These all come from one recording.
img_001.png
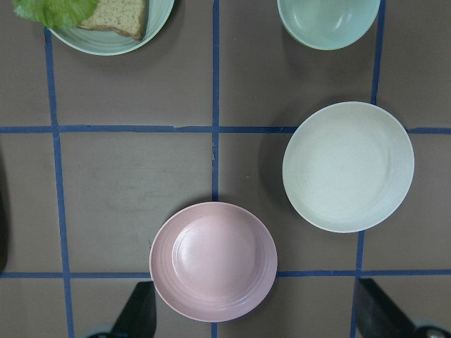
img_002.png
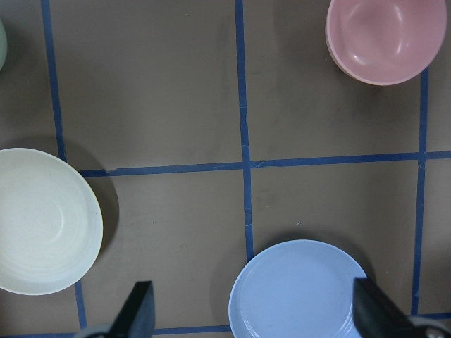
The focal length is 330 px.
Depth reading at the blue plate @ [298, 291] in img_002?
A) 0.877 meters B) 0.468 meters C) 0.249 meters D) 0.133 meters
B
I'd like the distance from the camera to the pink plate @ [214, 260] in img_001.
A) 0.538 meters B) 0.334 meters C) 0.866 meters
A
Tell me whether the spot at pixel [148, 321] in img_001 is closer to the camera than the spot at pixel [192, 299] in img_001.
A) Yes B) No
A
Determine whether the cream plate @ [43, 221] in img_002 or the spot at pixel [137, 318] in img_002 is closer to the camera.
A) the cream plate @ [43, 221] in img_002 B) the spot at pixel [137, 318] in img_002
B
